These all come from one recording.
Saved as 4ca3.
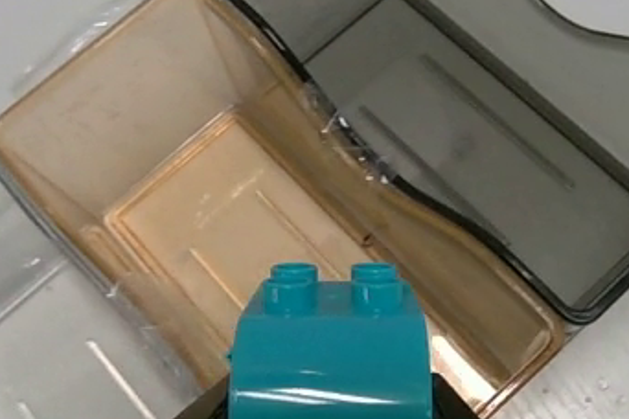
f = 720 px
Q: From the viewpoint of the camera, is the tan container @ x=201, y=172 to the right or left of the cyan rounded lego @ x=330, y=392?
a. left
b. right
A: a. left
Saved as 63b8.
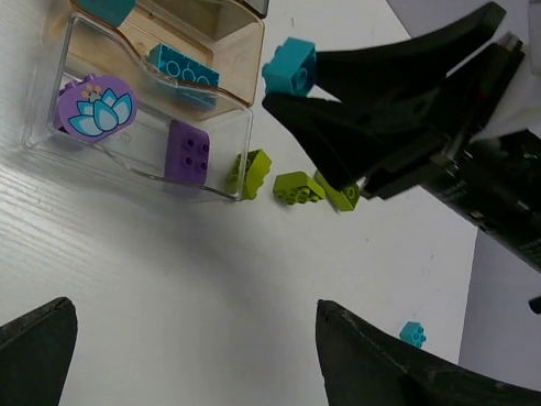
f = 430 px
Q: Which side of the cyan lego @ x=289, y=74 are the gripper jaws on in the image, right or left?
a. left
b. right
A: a. left
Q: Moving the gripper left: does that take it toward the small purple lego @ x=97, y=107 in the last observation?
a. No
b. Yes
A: b. Yes
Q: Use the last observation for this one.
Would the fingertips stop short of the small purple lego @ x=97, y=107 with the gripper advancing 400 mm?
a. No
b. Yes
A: a. No
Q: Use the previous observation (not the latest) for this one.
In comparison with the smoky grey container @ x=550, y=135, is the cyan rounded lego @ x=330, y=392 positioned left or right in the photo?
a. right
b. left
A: b. left
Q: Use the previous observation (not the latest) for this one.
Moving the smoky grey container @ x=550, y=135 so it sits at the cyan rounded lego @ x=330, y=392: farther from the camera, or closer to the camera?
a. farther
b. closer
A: b. closer
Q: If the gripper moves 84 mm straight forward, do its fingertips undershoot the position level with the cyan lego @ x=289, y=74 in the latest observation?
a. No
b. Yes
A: b. Yes
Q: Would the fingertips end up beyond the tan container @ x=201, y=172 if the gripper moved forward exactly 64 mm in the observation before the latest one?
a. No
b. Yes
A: a. No
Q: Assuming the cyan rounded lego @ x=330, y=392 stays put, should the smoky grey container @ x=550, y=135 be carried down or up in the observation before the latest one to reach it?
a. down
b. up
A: a. down
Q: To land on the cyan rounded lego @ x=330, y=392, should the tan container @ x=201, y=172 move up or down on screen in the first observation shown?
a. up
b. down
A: b. down
